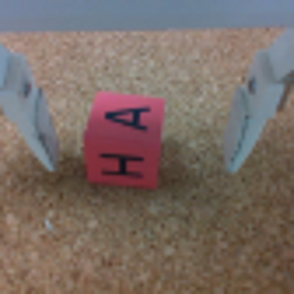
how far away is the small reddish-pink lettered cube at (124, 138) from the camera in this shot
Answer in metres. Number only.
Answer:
0.166
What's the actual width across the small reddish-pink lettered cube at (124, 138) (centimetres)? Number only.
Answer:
3.3
